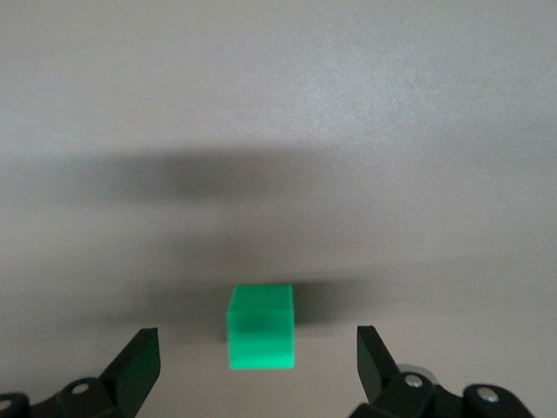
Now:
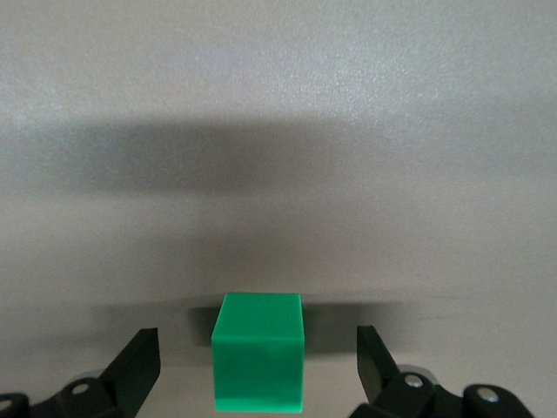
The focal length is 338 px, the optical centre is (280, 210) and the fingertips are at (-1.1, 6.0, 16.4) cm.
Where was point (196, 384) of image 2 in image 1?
[213, 351]
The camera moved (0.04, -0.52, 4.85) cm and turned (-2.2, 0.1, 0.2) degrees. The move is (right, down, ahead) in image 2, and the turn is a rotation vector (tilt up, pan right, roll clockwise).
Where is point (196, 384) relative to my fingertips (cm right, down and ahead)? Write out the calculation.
Same point in image 1: (213, 351)
Lens distortion: small
Corrected for the turn = (213, 351) rotated by (2.2, -0.1, -0.2) degrees = (214, 336)
Disparity in y = 336 - 384 = -48 px
Pixels from centre = 336 - 210 = 126 px
Depth = (focal length * move down - pixels from centre * move ahead) / disparity = (338 * (-0.52) - 126 * 4.85) / (-48) = (-175.76 - 611.1) / (-48) = -786.86 / (-48) = 16.4 cm
Right of the camera = (x - centre x) * depth / focal length = (196 - 280) * 16.4 / 338 = -4.1 cm
Down from the camera = (y - centre y) * depth / focal length = (384 - 210) * 16.4 / 338 = 8.4 cm
From the fingertips = (right, down, depth) - fingertips = (-4.1, 8.4, 16.4) - (-1.1, 6.0, 16.4) = (-3.0, 2.4, 0.0) cm
Between the fingers? no
